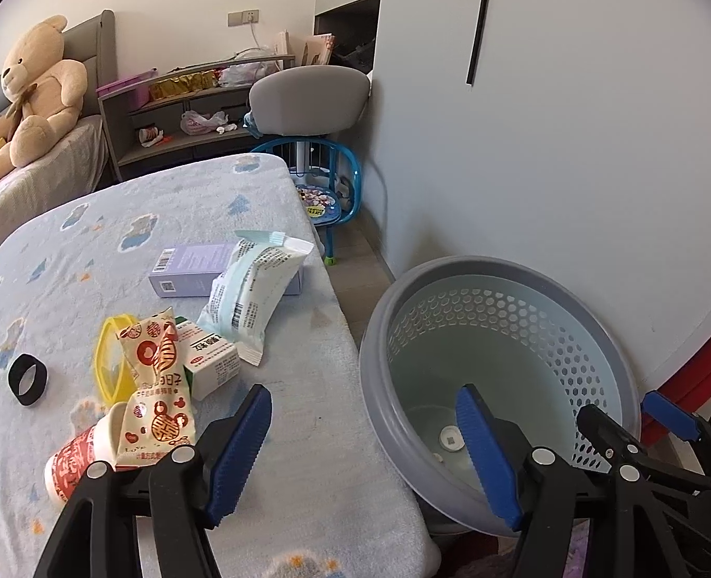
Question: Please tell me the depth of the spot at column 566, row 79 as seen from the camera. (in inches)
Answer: Somewhere near 11.3 in.

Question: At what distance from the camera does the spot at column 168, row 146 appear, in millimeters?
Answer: The depth is 1073 mm.

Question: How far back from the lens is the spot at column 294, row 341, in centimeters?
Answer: The depth is 25.8 cm.

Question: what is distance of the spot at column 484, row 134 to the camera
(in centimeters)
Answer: Somewhere near 48.1 cm.

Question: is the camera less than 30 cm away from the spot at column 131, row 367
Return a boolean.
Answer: true

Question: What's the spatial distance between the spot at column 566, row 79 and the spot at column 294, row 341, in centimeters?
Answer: They're about 46.3 cm apart.

